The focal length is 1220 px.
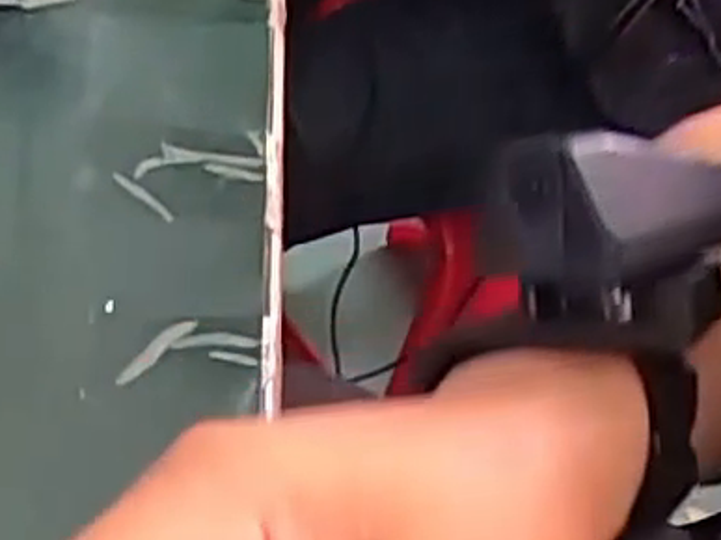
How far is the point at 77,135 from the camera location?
1.294ft

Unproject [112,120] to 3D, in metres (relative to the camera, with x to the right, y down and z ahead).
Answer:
(-0.082, -0.050, 0.402)

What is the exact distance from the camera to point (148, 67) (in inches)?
16.72

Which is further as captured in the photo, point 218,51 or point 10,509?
point 218,51

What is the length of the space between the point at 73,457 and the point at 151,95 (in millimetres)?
147

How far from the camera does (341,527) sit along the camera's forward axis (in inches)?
7.86

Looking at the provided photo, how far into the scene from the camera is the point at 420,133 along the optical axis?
31.99 inches

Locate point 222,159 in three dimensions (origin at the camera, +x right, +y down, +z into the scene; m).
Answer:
(-0.045, -0.036, 0.400)

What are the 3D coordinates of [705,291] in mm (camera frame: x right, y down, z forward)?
(70, 5, 270)

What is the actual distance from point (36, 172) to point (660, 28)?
18.29 inches

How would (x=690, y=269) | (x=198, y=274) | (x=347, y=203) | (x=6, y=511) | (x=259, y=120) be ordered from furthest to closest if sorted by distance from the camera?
1. (x=347, y=203)
2. (x=259, y=120)
3. (x=198, y=274)
4. (x=6, y=511)
5. (x=690, y=269)

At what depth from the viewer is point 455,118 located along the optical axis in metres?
0.804

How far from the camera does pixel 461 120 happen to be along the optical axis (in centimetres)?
79.8

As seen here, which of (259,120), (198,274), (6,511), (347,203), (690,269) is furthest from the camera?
(347,203)

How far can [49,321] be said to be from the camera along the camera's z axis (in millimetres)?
340

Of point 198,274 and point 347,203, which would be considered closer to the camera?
point 198,274

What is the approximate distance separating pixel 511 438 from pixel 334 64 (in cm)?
63.6

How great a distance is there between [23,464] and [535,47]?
56.1cm

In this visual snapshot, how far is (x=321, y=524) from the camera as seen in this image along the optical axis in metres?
0.198

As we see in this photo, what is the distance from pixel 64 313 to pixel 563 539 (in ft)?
0.562

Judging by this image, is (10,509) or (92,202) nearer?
(10,509)

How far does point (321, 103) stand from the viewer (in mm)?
844

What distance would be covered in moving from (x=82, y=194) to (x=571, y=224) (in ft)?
0.586
